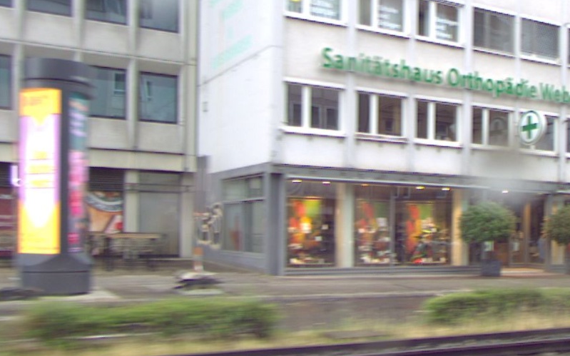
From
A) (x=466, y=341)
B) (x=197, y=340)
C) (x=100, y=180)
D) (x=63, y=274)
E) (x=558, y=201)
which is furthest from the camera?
(x=100, y=180)

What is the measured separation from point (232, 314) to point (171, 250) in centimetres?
1946

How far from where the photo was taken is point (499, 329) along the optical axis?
960cm

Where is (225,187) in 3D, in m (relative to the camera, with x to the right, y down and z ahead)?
(-2.41, 0.40, 29.66)

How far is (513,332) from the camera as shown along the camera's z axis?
31.7ft

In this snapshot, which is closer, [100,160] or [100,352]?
[100,352]

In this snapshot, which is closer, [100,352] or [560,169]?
[100,352]

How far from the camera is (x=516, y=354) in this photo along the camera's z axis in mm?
8366

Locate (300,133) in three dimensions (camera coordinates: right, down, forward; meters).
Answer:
(0.52, -1.28, 21.67)

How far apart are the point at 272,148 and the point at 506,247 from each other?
10625 mm

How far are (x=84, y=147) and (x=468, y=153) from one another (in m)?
13.0

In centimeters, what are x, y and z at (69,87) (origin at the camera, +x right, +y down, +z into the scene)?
(-441, -177, 1546)

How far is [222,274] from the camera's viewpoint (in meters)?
19.6

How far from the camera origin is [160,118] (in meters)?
27.3

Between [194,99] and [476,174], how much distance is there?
36.6ft

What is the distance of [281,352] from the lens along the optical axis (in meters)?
8.27

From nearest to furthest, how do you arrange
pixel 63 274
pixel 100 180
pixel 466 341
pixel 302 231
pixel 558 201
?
pixel 466 341 < pixel 63 274 < pixel 302 231 < pixel 558 201 < pixel 100 180

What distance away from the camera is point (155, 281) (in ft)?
57.3

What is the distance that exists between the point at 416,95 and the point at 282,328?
52.4 feet

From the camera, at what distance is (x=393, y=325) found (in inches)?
372

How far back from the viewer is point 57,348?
7658mm

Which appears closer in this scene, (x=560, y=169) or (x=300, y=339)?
(x=300, y=339)

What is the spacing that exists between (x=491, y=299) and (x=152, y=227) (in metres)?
17.2
